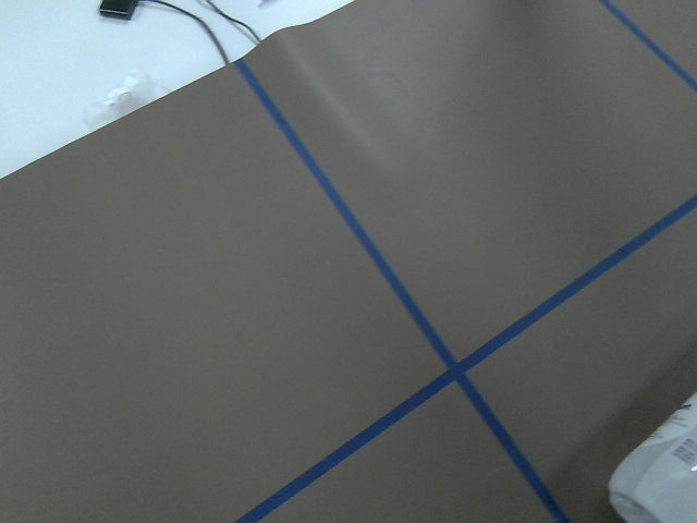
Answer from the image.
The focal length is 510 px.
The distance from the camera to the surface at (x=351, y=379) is forty-four centimetres.
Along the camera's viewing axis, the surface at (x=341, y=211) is forty-nine centimetres out.
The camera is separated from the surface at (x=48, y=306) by forty-five centimetres.
